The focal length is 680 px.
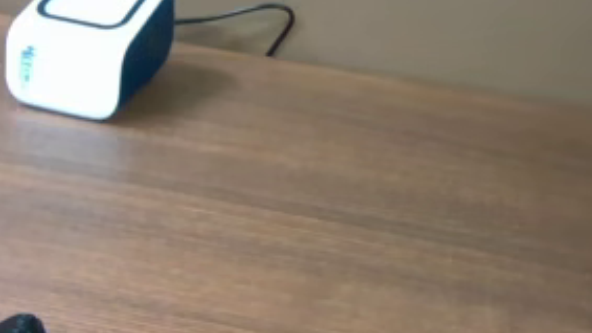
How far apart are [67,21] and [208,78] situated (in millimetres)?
127

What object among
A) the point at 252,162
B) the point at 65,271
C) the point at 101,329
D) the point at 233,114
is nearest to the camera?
the point at 101,329

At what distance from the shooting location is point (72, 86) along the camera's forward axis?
0.501 metres

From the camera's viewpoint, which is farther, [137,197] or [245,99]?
[245,99]

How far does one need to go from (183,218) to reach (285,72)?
0.233 metres

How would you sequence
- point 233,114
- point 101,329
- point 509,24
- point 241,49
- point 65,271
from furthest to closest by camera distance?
point 241,49, point 509,24, point 233,114, point 65,271, point 101,329

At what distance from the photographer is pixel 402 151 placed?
51.0cm

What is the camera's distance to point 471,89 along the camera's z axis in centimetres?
62.2

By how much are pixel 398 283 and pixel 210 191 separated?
0.137m

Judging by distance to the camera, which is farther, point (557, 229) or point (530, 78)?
point (530, 78)

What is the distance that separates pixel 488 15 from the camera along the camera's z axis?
23.17 inches

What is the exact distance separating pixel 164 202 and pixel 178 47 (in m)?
0.247

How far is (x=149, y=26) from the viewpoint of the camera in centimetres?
51.2

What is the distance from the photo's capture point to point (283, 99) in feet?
1.865

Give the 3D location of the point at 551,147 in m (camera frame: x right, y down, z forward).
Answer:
(0.209, -0.015, 0.537)

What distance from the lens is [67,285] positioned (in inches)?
14.43

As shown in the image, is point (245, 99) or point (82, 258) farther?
point (245, 99)

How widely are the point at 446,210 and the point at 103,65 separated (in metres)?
0.257

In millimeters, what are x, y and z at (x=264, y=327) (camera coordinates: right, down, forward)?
(-14, 79, 351)

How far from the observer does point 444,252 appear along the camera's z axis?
1.351 feet

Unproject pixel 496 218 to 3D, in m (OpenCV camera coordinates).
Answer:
(0.135, 0.035, 0.446)

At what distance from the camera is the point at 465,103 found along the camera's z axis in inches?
23.37

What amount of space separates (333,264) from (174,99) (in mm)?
224
